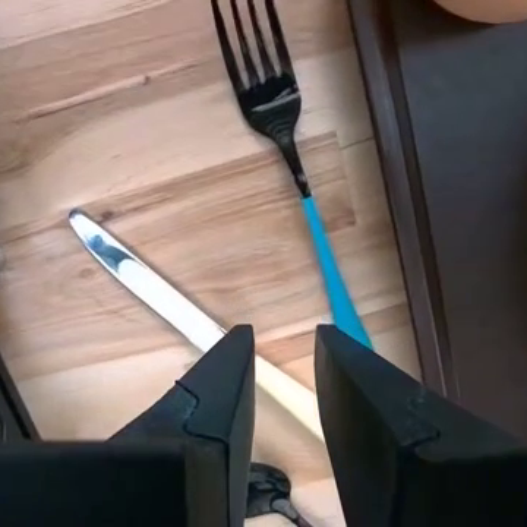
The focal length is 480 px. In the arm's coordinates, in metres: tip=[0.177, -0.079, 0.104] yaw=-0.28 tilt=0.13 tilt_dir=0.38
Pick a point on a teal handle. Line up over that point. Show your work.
Teal handle: pixel (346, 312)
Going straight down, the gripper lands at: (245, 244)
Error right in the picture ~ 0.048 m
Error up in the picture ~ -0.034 m
Picture right, in the arm's axes = (cos(yaw), sin(yaw)) = (cos(-0.28), sin(-0.28)) = (0.961, -0.276)
Picture up, in the arm's axes = (-sin(yaw), cos(yaw)) = (0.276, 0.961)
Move = error right * picture right + error up * picture up = 0.048 * (0.961, -0.276) + (-0.034) * (0.276, 0.961) = (0.037, -0.046) m
Target = tip + move = (0.177, -0.079) + (0.037, -0.046) = (0.214, -0.125) m
Distance to move = sqrt(0.037**2 + (-0.046)**2) = 0.059 m
Lined up before moving (within 0.02 m)? 0.059 >= 0.02, so no
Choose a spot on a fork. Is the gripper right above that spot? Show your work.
Fork: pixel (264, 82)
Going straight down, the gripper lands at: (245, 244)
Error right in the picture ~ 0.008 m
Error up in the picture ~ 0.069 m
Picture right, in the arm's axes = (cos(yaw), sin(yaw)) = (cos(-0.28), sin(-0.28)) = (0.961, -0.276)
Picture up, in the arm's axes = (-sin(yaw), cos(yaw)) = (0.276, 0.961)
Move = error right * picture right + error up * picture up = 0.008 * (0.961, -0.276) + 0.069 * (0.276, 0.961) = (0.027, 0.064) m
Target = tip + move = (0.177, -0.079) + (0.027, 0.064) = (0.204, -0.015) m
Distance to move = sqrt(0.027**2 + 0.064**2) = 0.069 m
Lined up (within 0.02 m)? 0.069 >= 0.02, so no
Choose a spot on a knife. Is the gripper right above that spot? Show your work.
Knife: pixel (120, 262)
Going straight down, the gripper lands at: (245, 244)
Error right in the picture ~ -0.056 m
Error up in the picture ~ -0.007 m
Picture right, in the arm's axes = (cos(yaw), sin(yaw)) = (cos(-0.28), sin(-0.28)) = (0.961, -0.276)
Picture up, in the arm's axes = (-sin(yaw), cos(yaw)) = (0.276, 0.961)
Move = error right * picture right + error up * picture up = -0.056 * (0.961, -0.276) + (-0.007) * (0.276, 0.961) = (-0.056, 0.009) m
Target = tip + move = (0.177, -0.079) + (-0.056, 0.009) = (0.121, -0.070) m
Distance to move = sqrt((-0.056)**2 + 0.009**2) = 0.057 m
Lined up (within 0.02 m)? 0.057 >= 0.02, so no
